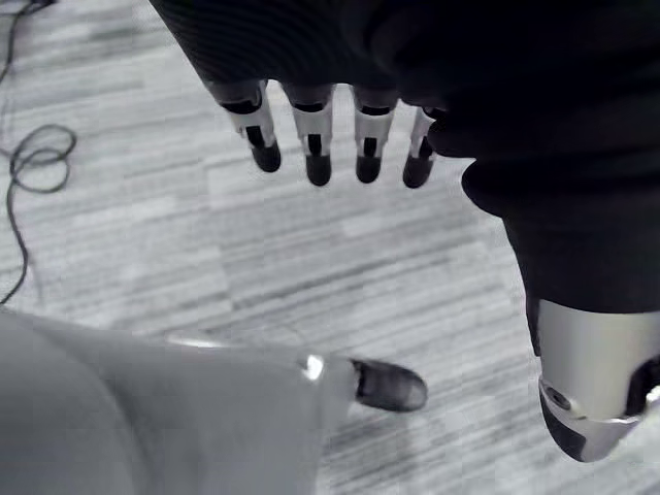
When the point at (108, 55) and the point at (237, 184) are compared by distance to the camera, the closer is the point at (237, 184).
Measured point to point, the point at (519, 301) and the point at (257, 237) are 49 cm apart.
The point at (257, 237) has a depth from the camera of 57 cm.
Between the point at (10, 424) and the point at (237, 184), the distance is 56 cm.
